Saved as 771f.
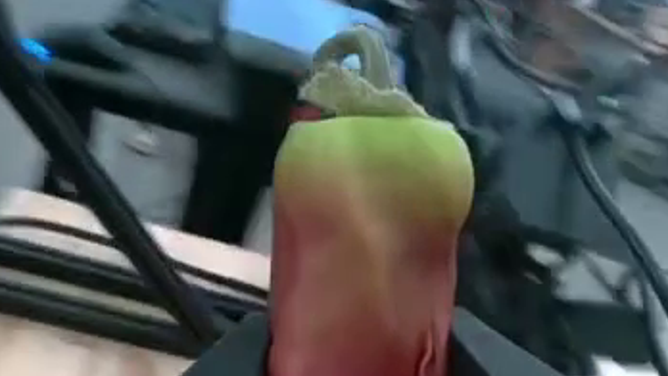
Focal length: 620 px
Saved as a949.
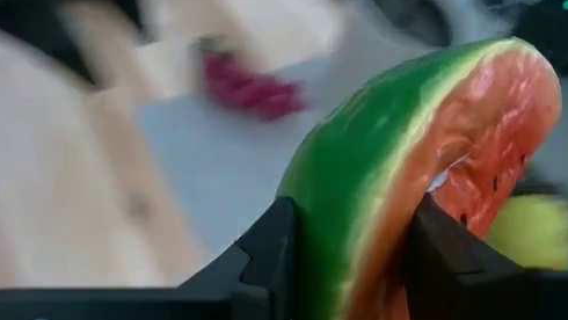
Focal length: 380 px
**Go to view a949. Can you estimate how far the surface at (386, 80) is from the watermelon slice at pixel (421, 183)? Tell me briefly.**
Just about 3.0cm.

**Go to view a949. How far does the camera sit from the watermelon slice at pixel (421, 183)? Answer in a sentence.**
It's about 8.8cm away.

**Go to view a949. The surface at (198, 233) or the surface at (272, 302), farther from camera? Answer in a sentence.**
The surface at (198, 233) sits farther back.

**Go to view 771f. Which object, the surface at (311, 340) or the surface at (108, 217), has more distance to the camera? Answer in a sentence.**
That's the surface at (108, 217).

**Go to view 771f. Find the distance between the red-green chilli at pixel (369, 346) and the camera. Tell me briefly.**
About 8.3cm from the camera.

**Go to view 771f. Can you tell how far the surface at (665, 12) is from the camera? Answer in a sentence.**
It's about 383.4cm away.

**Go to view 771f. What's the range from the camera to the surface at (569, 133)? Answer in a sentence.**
The camera is 33.5cm from the surface at (569, 133).

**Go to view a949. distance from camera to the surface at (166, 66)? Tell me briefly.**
Depth: 41.8cm.

